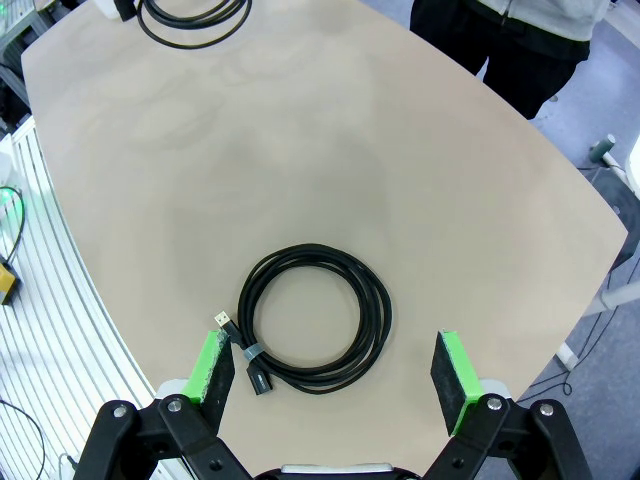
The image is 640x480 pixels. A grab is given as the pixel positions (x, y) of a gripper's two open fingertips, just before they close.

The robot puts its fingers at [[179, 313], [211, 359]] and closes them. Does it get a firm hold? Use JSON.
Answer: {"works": false, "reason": "misses"}

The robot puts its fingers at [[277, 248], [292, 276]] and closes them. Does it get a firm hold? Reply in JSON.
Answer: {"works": true}

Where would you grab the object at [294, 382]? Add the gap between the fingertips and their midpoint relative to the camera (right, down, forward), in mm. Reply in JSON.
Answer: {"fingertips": [[317, 342], [344, 412]], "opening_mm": 77, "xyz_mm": [9, 132, 354]}

